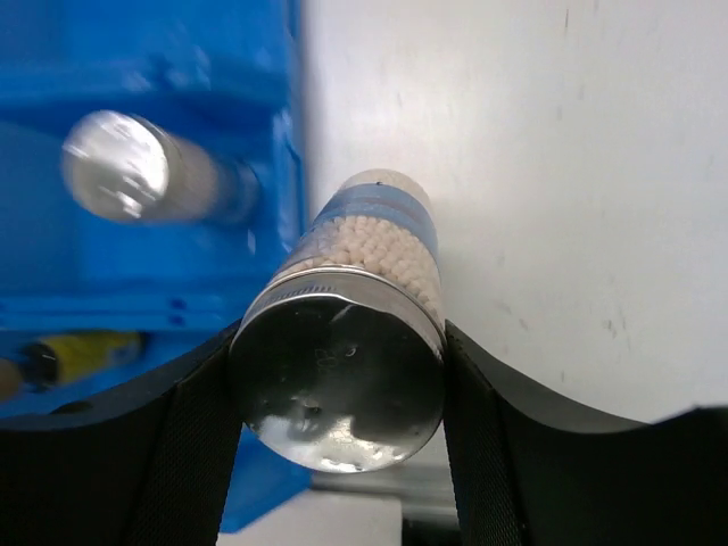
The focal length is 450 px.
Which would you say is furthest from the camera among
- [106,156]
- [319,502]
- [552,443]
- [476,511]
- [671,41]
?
[319,502]

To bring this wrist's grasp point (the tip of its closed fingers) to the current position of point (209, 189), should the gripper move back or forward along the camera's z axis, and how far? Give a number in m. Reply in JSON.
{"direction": "forward", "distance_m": 0.137}

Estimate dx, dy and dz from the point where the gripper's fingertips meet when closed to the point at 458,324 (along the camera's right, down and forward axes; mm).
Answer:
(86, 21, 228)

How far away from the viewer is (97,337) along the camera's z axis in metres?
0.35

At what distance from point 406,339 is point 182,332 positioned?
0.35m

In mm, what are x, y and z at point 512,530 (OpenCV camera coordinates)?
(26, 44, 77)

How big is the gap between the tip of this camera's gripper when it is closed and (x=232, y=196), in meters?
0.21

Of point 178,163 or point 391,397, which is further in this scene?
point 178,163

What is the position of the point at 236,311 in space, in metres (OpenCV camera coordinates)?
(-0.084, 0.020, 0.292)

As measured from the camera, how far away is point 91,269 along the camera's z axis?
0.41 m

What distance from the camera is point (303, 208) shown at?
35.0 centimetres

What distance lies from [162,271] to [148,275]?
0.01m

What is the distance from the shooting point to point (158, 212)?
0.825 feet

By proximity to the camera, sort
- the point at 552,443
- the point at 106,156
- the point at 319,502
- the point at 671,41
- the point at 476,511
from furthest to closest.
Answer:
the point at 319,502
the point at 671,41
the point at 106,156
the point at 476,511
the point at 552,443

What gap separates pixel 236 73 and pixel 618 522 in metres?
0.31

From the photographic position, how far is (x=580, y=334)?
36.4cm

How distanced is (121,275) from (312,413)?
369 millimetres

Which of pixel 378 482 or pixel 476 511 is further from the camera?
pixel 378 482

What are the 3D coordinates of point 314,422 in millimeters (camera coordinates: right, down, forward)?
(-13, 37, 115)

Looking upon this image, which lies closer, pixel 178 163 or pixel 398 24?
pixel 178 163

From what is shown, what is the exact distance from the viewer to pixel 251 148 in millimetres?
385

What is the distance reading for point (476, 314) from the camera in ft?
1.23

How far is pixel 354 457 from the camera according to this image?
119mm

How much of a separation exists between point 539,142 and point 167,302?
304 mm

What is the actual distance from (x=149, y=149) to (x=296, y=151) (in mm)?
117

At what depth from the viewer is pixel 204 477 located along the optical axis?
103 mm

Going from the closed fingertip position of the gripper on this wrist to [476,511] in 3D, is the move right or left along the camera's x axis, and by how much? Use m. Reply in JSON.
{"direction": "right", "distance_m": 0.031}
